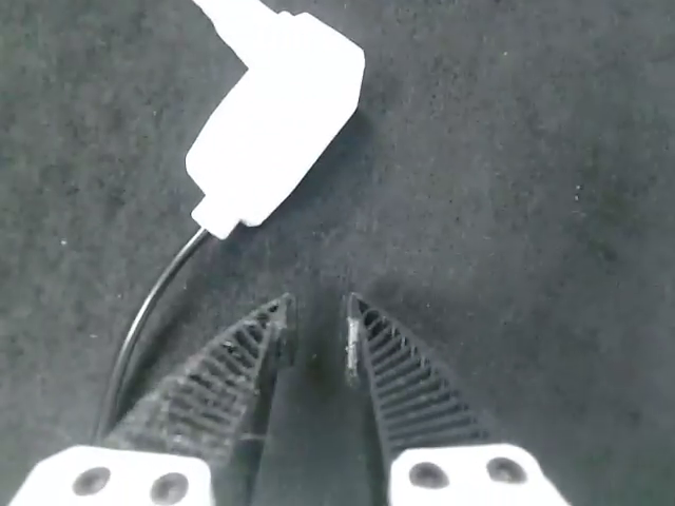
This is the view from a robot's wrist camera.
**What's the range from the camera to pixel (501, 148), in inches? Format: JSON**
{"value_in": 5.5}

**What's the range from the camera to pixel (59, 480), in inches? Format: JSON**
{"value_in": 2.8}

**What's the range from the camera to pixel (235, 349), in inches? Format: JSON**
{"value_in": 4.1}

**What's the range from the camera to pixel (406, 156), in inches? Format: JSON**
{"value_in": 5.4}

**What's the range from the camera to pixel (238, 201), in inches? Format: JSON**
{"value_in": 4.3}

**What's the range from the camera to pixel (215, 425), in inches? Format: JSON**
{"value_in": 3.4}

